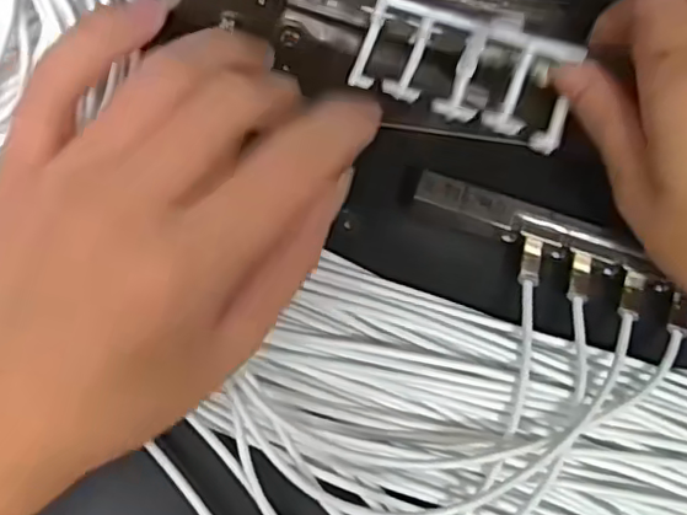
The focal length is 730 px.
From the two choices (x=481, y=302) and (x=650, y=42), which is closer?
(x=650, y=42)

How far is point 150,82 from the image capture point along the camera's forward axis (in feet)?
0.665

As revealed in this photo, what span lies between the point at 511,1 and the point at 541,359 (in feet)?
0.564

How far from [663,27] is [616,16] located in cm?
3.1

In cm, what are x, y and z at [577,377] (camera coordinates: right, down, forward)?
(9.1, 4.7, 29.5)

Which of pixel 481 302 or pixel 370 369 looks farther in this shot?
pixel 481 302

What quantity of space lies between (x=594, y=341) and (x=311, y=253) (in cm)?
14.0

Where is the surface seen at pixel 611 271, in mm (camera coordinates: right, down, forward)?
(114, 5, 320)

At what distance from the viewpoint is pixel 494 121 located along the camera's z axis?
1.052 feet

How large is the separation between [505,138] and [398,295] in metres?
0.084

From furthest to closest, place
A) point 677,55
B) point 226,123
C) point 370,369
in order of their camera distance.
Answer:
point 370,369, point 677,55, point 226,123

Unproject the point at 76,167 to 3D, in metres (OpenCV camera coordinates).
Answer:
(-0.075, -0.025, 0.201)

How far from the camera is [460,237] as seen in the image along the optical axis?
13.13 inches

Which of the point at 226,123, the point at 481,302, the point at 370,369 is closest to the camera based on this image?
the point at 226,123

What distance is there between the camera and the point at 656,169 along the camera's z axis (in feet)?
0.890

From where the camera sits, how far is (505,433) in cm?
28.4

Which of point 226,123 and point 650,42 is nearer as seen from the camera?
point 226,123

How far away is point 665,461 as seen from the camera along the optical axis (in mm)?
297

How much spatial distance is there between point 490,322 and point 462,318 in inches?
0.47

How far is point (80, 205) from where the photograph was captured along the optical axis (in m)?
0.200

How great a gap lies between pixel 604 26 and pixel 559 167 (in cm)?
6.2

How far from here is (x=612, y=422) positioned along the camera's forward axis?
289mm

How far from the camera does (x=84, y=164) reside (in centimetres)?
20.1
